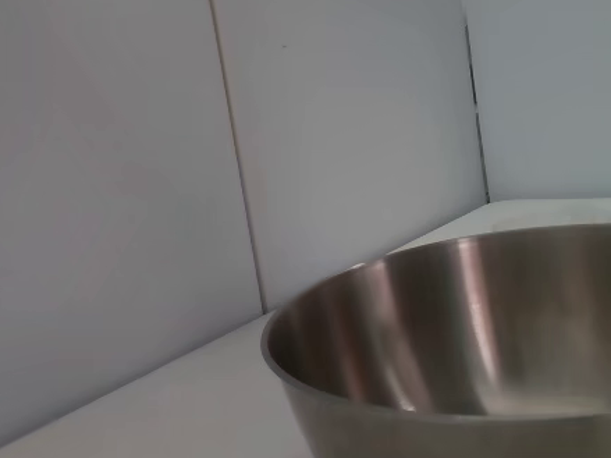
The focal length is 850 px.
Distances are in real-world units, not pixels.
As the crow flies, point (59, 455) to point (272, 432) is 0.122 m.
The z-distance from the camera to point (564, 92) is 0.876 m.
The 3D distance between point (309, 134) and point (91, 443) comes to 0.330 m.
